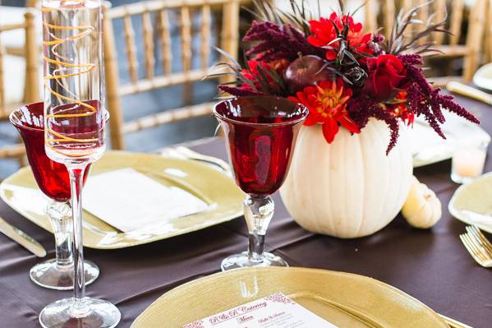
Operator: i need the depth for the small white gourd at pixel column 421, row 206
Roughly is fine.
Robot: about 132 centimetres
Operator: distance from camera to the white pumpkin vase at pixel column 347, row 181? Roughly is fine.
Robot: about 128 centimetres
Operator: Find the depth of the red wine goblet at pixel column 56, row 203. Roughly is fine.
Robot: about 118 centimetres
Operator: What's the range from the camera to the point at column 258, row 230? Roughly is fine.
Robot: about 122 centimetres
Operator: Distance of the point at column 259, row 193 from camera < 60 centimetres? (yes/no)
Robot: no
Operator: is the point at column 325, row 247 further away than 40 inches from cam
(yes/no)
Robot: yes
